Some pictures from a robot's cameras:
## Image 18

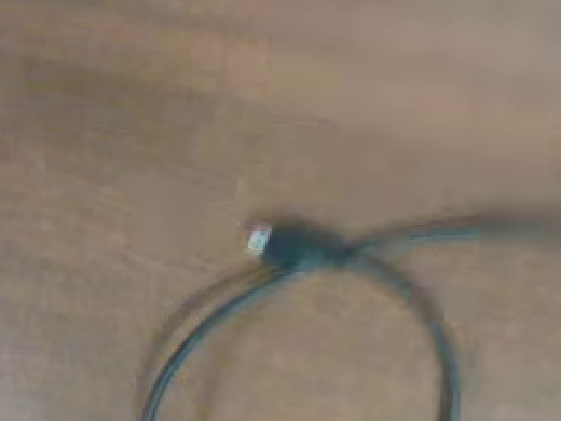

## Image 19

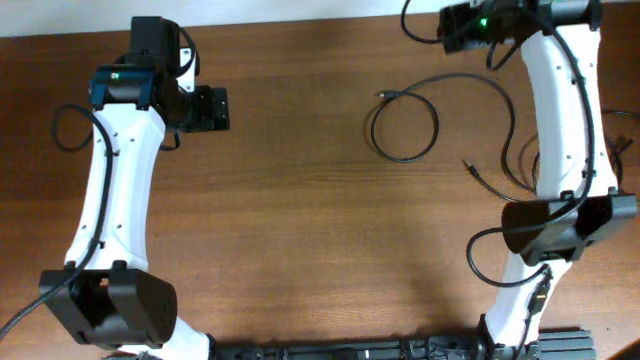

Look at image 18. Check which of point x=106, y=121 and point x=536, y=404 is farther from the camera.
point x=106, y=121
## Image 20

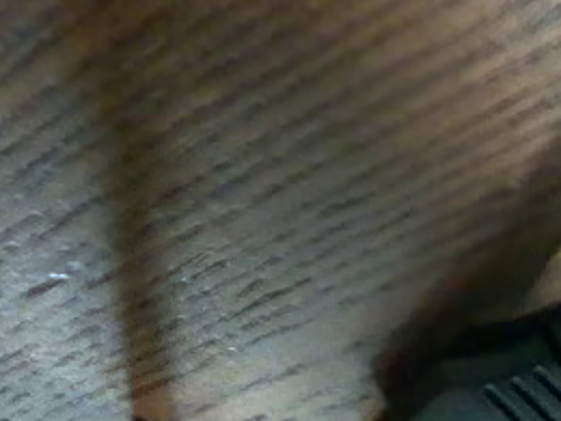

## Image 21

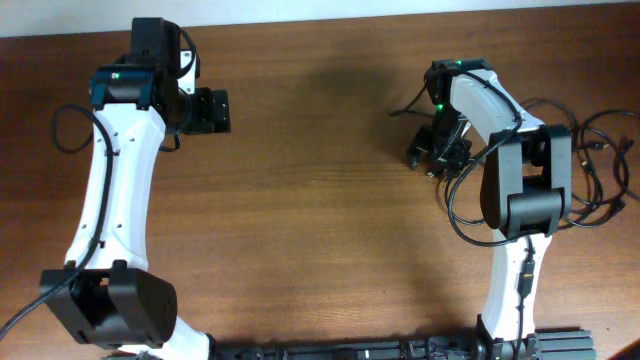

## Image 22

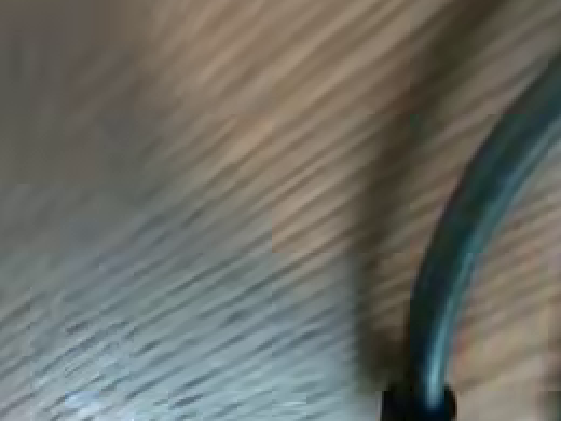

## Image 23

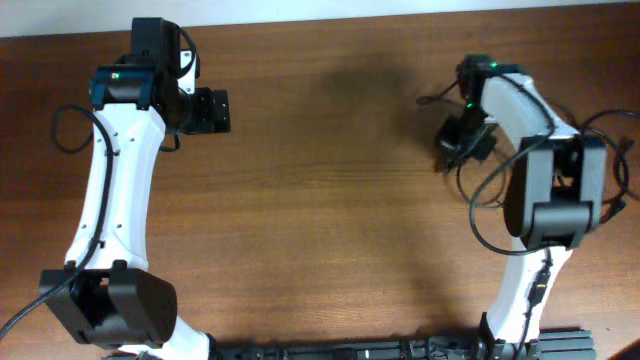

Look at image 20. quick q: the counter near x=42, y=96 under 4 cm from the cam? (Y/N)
N.
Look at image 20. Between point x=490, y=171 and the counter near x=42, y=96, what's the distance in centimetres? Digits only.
4.1
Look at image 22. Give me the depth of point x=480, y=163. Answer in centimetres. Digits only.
7.3
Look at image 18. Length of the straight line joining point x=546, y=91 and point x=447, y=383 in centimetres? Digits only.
16.8
